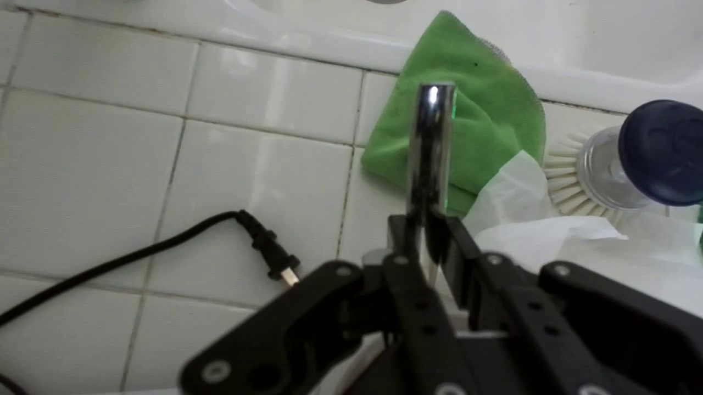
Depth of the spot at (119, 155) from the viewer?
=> Looks like 26 cm.
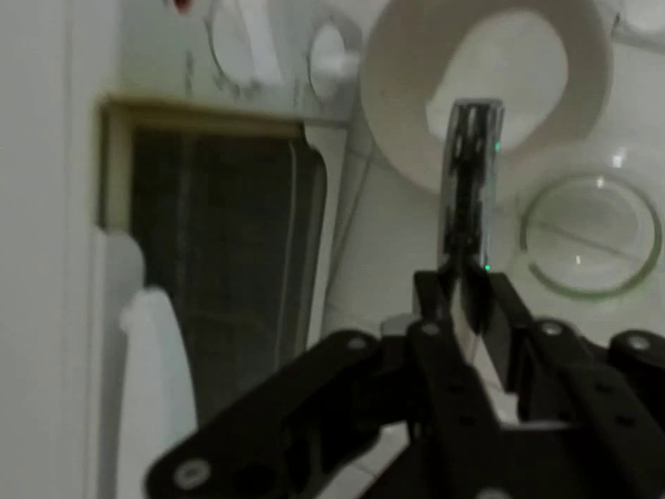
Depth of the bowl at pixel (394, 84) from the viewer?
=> Looks like 32 cm.
